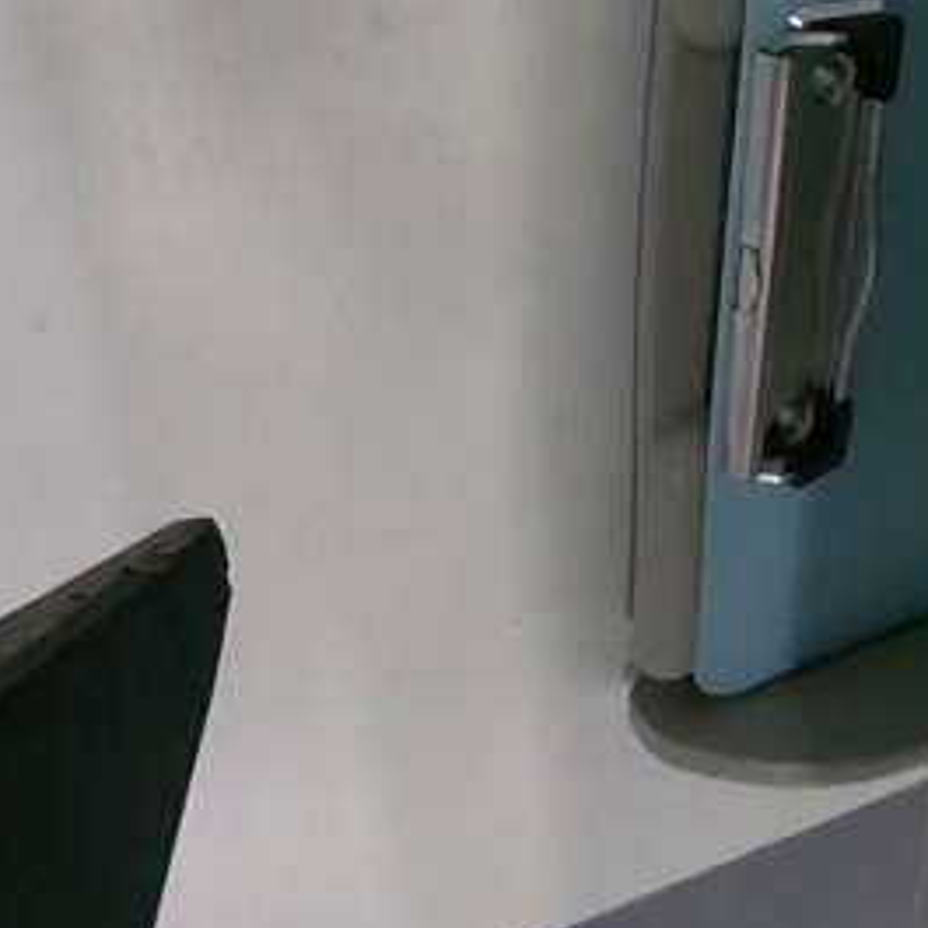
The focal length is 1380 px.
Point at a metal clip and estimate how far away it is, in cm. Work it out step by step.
Position in the image: (810, 253)
Edge pixels: (778, 480), (835, 4)
Span in the image = sqrt((835 - 778)^2 + (480 - 4)^2) = 479 px
Real span ≈ 9.6 cm
Distance from the camera = focal length * real span / span in the image = 1380 * 9.6 / 479 = 27.7 cm
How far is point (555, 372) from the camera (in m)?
0.281
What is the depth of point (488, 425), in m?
0.280
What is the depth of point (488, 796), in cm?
33.0
